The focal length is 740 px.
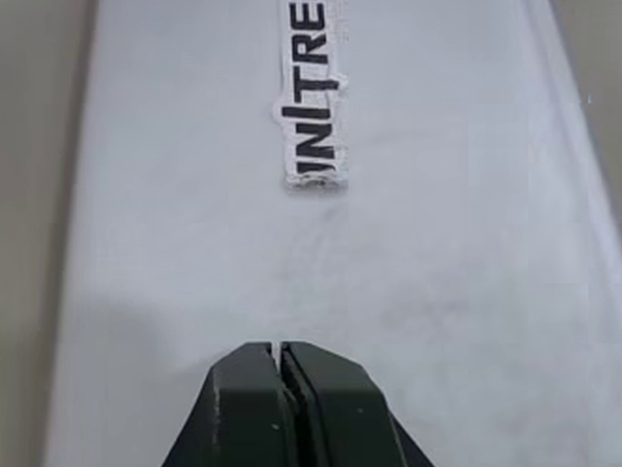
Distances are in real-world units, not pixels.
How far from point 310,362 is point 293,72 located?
0.062 meters

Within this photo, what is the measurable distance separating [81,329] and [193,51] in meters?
0.052

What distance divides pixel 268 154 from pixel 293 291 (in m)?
0.024

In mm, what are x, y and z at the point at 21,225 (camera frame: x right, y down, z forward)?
(-55, -2, 138)

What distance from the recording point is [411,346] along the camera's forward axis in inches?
3.98

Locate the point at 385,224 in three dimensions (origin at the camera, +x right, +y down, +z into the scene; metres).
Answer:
(0.011, -0.001, 0.112)

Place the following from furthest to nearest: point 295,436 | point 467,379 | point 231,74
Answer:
point 231,74 → point 467,379 → point 295,436

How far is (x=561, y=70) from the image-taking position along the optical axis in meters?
0.132

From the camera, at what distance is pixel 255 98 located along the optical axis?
4.90 inches

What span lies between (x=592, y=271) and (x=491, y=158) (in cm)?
2.3

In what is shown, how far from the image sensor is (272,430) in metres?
0.069

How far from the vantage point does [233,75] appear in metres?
0.127

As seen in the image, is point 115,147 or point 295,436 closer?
point 295,436

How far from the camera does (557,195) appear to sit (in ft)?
0.378

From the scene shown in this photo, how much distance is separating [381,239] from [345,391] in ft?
0.132

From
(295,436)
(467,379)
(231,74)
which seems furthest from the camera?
(231,74)

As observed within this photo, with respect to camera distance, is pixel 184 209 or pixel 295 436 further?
pixel 184 209

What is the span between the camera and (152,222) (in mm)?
114

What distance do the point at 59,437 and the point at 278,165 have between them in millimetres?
53

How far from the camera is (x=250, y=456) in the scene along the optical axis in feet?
0.216

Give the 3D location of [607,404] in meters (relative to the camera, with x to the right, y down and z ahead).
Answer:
(0.037, 0.022, 0.096)

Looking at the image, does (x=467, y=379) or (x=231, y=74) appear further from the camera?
(x=231, y=74)

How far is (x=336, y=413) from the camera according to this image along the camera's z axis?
0.071 meters
